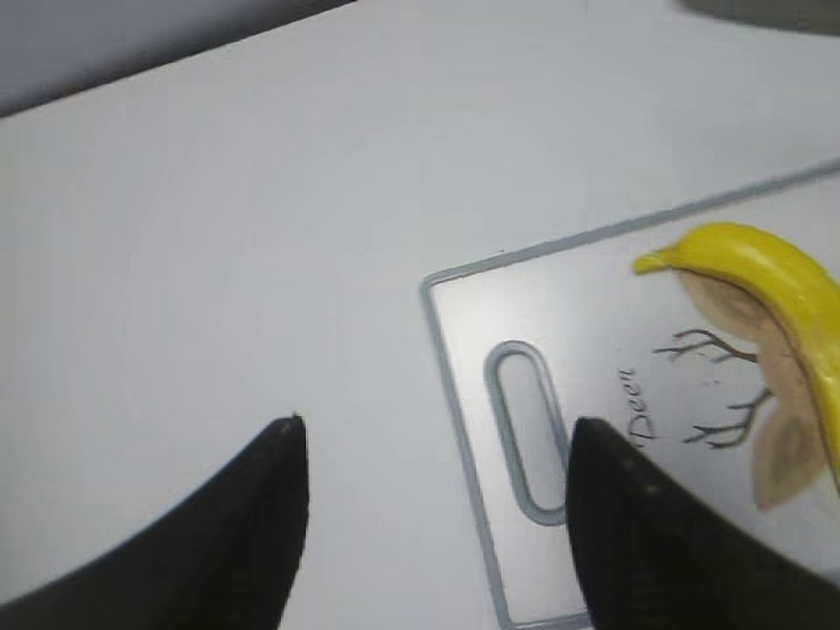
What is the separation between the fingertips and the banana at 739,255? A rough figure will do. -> Something like 31cm.
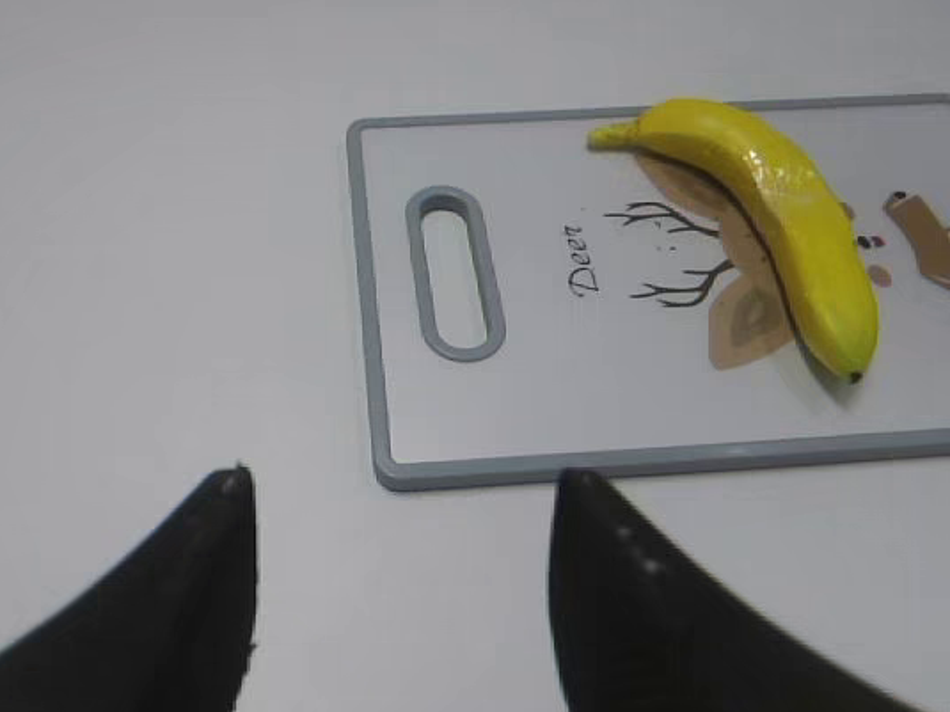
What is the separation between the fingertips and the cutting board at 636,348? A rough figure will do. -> Something like 31cm.
